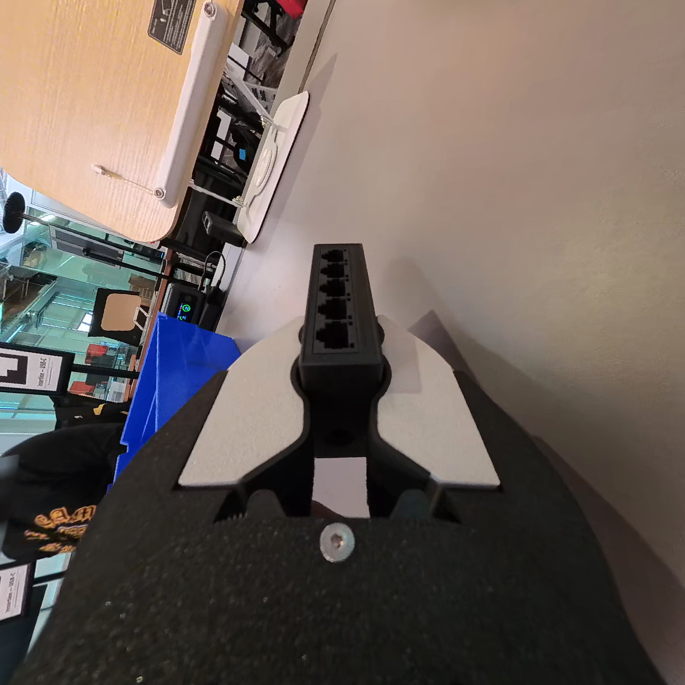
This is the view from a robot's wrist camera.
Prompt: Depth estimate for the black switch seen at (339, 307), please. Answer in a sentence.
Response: I'd say 10.4 centimeters.

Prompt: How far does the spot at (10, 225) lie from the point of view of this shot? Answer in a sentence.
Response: It's roughly 279.1 centimeters from the lens.

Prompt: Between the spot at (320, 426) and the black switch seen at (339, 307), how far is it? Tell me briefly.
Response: Around 4.2 centimeters, point to point.

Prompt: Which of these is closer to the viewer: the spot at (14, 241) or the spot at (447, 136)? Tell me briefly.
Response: The spot at (447, 136).

